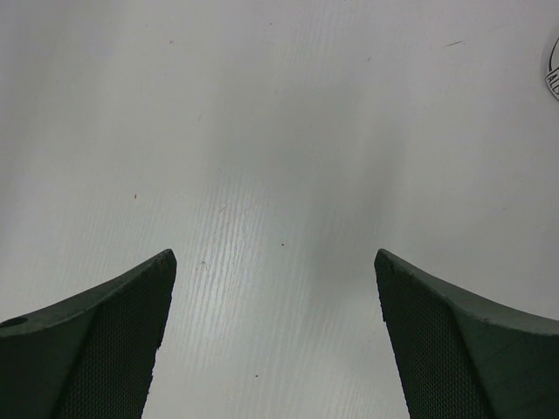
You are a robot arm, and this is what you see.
<question>For the log: distance between the surface at (446, 260) and the surface at (459, 24)? Tell me briefly.</question>
<answer>The surface at (446, 260) and the surface at (459, 24) sit about 17.6 cm from each other.</answer>
<question>For the log: distance between the surface at (168, 135) and the surface at (465, 118)? Tell me briefly.</question>
<answer>The surface at (168, 135) and the surface at (465, 118) sit about 23.4 cm from each other.</answer>
<question>For the log: distance between the surface at (274, 344) and the surface at (282, 370)? Tell me briefly.</question>
<answer>The surface at (274, 344) and the surface at (282, 370) sit about 2.0 cm from each other.</answer>
